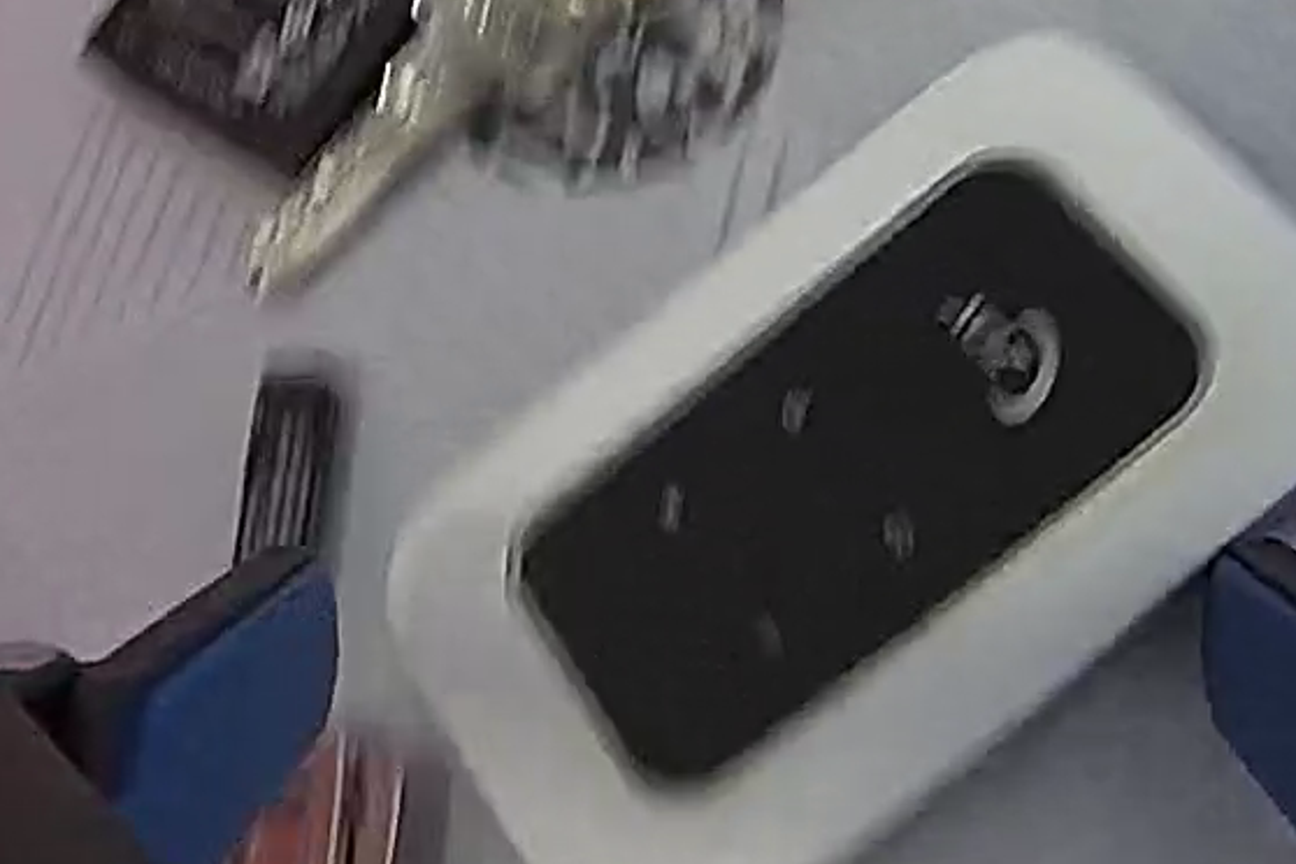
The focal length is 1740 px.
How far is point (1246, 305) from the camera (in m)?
0.159
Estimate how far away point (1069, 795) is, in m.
0.152
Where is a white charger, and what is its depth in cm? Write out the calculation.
Pixel: (1032, 354)
Opposite edges: (488, 803), (1248, 176)
Apparent span = √((1248 − 488)² + (803 − 176)²) = 985 px
Actual span ≈ 9.7 cm
Distance = focal length × actual span ÷ apparent span = 1740 × 9.7 ÷ 985 = 17.1 cm
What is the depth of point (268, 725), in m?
0.117
